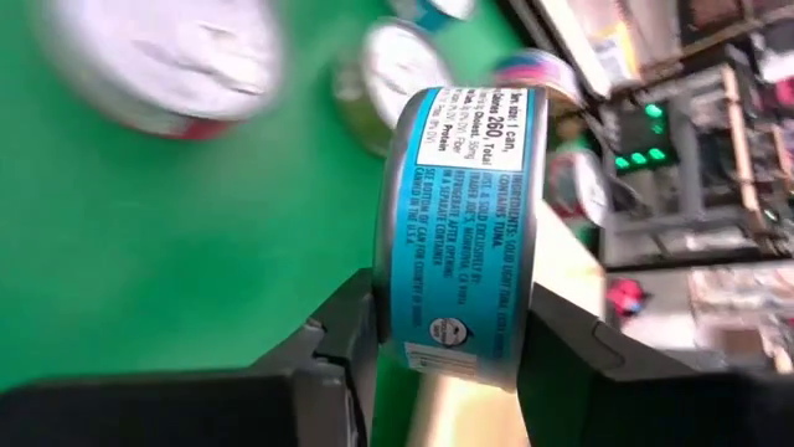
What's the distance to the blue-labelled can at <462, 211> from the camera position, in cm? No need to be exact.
8 centimetres
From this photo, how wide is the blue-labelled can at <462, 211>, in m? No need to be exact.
0.03 metres
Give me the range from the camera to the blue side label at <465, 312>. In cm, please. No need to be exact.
9 centimetres
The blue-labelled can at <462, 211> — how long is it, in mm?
72 millimetres
